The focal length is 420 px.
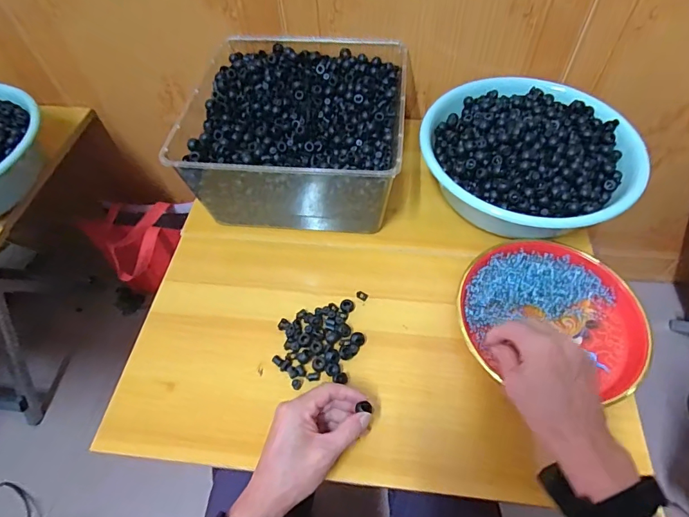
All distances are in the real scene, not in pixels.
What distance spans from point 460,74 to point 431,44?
0.229 feet

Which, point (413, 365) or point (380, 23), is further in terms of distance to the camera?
point (380, 23)

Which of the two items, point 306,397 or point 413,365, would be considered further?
point 413,365

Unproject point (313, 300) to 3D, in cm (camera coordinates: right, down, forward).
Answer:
(-4.0, 5.5, 55.5)

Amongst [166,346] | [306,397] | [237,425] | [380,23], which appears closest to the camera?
[306,397]

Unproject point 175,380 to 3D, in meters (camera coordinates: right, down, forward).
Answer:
(-0.202, 0.146, 0.518)

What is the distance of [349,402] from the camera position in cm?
45.3

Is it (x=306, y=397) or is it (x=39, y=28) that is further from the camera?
(x=39, y=28)

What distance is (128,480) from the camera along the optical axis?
0.884 metres

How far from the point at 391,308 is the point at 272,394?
18.1 centimetres

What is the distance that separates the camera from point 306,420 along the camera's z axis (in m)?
0.412

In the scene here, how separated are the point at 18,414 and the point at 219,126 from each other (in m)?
0.820

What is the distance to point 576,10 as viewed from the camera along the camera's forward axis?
1.878 ft

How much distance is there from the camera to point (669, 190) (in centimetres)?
81.5

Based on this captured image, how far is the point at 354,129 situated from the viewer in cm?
63.6

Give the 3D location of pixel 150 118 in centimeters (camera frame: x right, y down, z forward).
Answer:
(-43.1, -31.0, 94.6)

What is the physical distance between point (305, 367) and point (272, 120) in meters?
0.364

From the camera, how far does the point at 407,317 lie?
547 mm

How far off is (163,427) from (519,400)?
38.5cm

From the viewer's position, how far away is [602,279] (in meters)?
0.539

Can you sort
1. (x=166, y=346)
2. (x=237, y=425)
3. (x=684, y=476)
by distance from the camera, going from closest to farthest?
(x=237, y=425) → (x=166, y=346) → (x=684, y=476)

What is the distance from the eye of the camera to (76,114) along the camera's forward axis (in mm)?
763

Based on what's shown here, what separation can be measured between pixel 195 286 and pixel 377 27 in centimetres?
46.3
